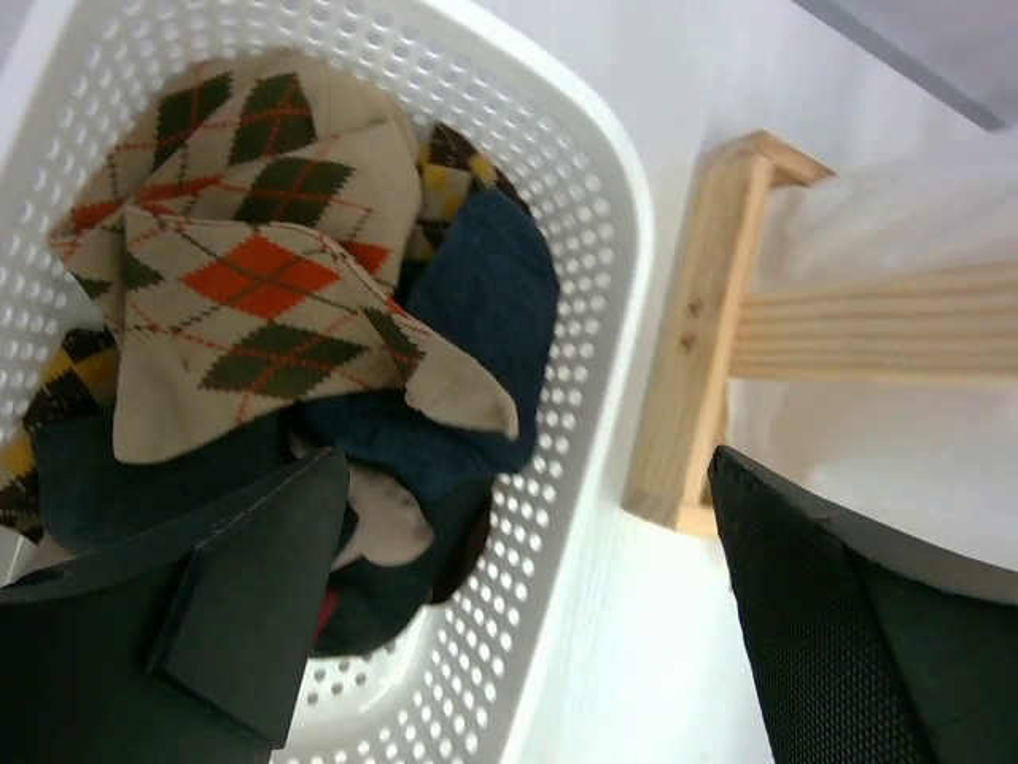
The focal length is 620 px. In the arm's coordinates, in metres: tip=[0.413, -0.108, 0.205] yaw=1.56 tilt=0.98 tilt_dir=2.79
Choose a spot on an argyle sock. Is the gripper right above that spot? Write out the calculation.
Argyle sock: at (255, 287)
Spot straight below the gripper: (397, 436)
Gap right in the image ≈ -0.054 m
Gap up in the image ≈ 0.057 m
Image right, in the arm's axes = (cos(yaw), sin(yaw)) = (cos(1.56), sin(1.56)) = (0.011, 1.000)
Image up, in the arm's axes = (-sin(yaw), cos(yaw)) = (-1.000, 0.011)
Move = gap right × image right + gap up × image up = -0.054 × (0.011, 1.000) + 0.057 × (-1.000, 0.011) = (-0.058, -0.053) m
Goal = tip + move = (0.413, -0.108) + (-0.058, -0.053) = (0.355, -0.161) m
Distance to move = √((-0.058)² + (-0.053)²) = 0.079 m
Lined up (within 0.02 m)? 0.079 ≥ 0.02, so no
